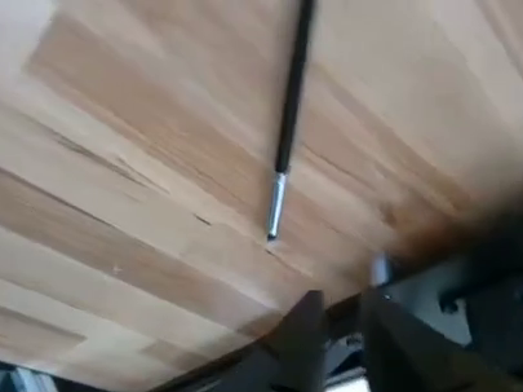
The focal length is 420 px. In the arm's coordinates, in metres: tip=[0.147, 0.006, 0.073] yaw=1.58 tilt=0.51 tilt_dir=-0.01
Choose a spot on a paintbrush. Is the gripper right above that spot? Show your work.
Paintbrush: pixel (289, 117)
Spot straight below the gripper: (337, 110)
Gap right in the picture ≈ -0.019 m
Gap up in the picture ≈ -0.001 m
Picture right, in the arm's axes = (cos(yaw), sin(yaw)) = (cos(1.58), sin(1.58)) = (-0.009, 1.000)
Picture up, in the arm's axes = (-sin(yaw), cos(yaw)) = (-1.000, -0.009)
Move = gap right · picture right + gap up · picture up = -0.019 · (-0.009, 1.000) + (-0.001) · (-1.000, -0.009) = (0.001, -0.019) m
New position = tip + move = (0.147, 0.006) + (0.001, -0.019) = (0.148, -0.013) m
Distance to move = √(0.001² + (-0.019)²) = 0.019 m
Lined up (within 0.02 m)? 0.019 < 0.02, so yes
